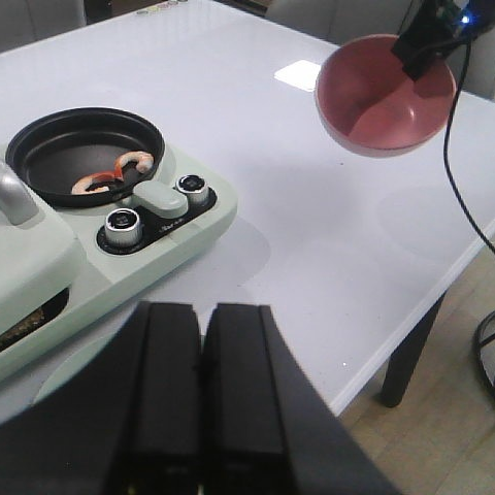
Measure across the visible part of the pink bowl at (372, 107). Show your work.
Physical size: about 13.0 cm
Edge pixels: (323, 67), (439, 127)
Size in the image = sqrt((439 - 323)^2 + (127 - 67)^2) = 131 px
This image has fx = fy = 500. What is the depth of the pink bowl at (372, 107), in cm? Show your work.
Depth = focal length * physical size / size in the image = 500 * 13.0 / 131 = 49.6 cm
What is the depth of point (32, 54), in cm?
90.5
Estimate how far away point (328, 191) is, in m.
0.620
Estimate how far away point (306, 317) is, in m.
0.481
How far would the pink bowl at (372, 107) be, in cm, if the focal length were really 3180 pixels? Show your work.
Depth = focal length * physical size / size in the image = 3180 * 13.0 / 131 = 315.6 cm
